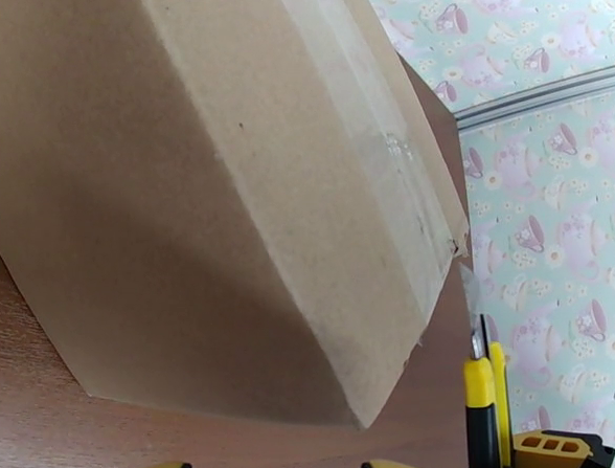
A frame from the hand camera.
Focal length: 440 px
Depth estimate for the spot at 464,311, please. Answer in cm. 61.5
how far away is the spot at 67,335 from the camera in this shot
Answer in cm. 17.3
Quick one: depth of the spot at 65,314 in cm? 16.2
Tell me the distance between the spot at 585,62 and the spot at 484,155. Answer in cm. 28.8
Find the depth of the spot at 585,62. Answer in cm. 62.5
